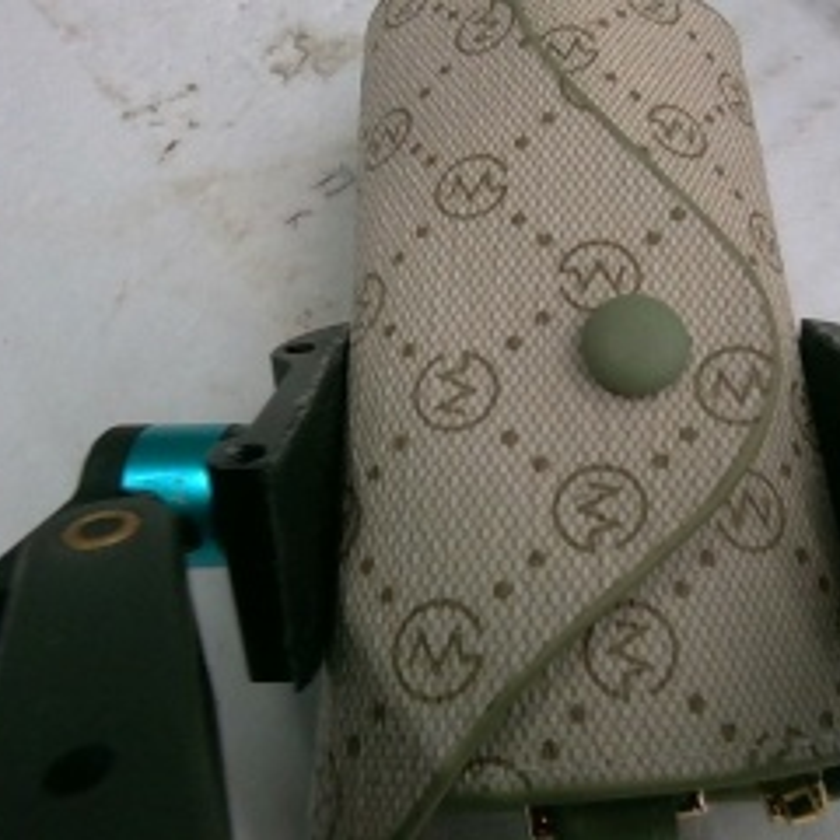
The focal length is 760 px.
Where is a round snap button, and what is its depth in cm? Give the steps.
Position in the image: (631, 344)
Endpoints: (595, 308), (671, 384)
Span in pixels = √((671 − 595)² + (384 − 308)²) = 107 px
Real span ≈ 1.0 cm
Distance = focal length × real span / span in pixels = 760 × 1.0 / 107 = 7.1 cm
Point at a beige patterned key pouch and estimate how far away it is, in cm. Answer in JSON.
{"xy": [575, 435], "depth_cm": 7.1}
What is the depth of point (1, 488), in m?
0.104
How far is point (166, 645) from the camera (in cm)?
5.0
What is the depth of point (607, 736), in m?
0.063
